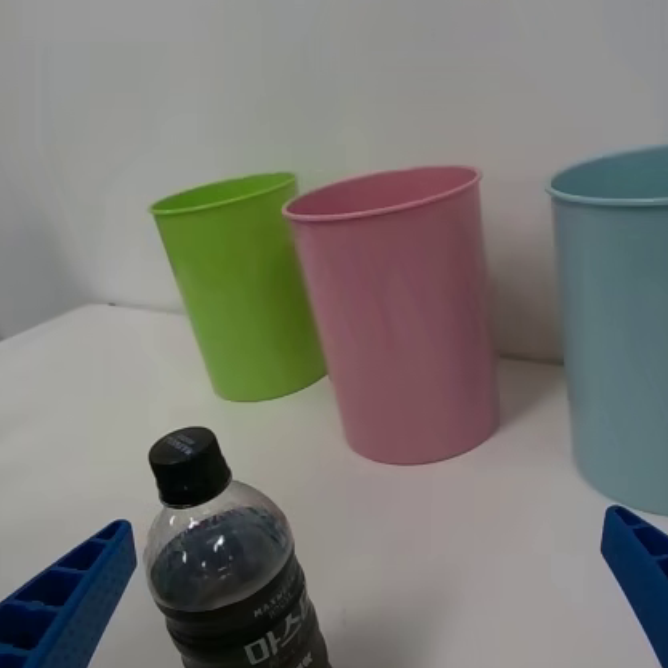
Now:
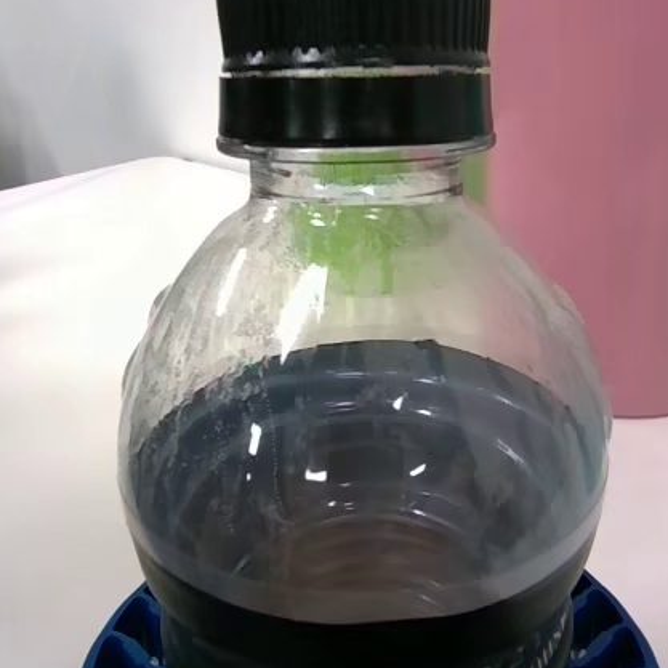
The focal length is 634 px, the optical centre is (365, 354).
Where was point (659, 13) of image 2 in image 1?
[373, 248]
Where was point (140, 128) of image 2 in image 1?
[68, 282]
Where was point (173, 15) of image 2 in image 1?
[85, 195]
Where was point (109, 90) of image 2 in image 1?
[36, 253]
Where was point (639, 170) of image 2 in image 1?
[389, 323]
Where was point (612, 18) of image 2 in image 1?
[351, 251]
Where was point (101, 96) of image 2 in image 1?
[29, 258]
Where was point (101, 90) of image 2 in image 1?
[29, 253]
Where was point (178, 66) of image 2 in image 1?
[95, 232]
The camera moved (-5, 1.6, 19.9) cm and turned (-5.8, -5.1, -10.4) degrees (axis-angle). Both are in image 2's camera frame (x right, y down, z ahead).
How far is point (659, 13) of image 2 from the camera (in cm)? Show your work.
Same point in image 1: (373, 248)
Lens distortion: small
With the camera's turn undone = (373, 248) rotated by (5.8, 5.1, 10.4) degrees = (456, 189)
Parallax in x = 456 − 659 = -203 px
Pixels from centre = 456 − 365 = 91 px
Depth = (focal length × move right − pixels from centre × move ahead) ÷ parallax = (634 × (-5) − 91 × 19.9) ÷ (-203) = (-3170 − 1810.9) ÷ (-203) = -4980.9 ÷ (-203) = 24.5 cm
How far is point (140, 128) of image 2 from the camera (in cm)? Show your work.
Same point in image 1: (68, 282)
Lens distortion: small
With the camera's turn undone = (68, 282) rotated by (5.8, 5.1, 10.4) degrees = (152, 173)
Parallax in y = 173 − 128 = 45 px
Pixels from centre = 173 − 354 = -181 px
Depth = (focal length × move down − pixels from centre × move ahead) ÷ parallax = (634 × 1.6 − (-181) × 19.9) ÷ 45 = (1014.4 − (-3601.9)) ÷ 45 = 4616.3 ÷ 45 = 102.6 cm
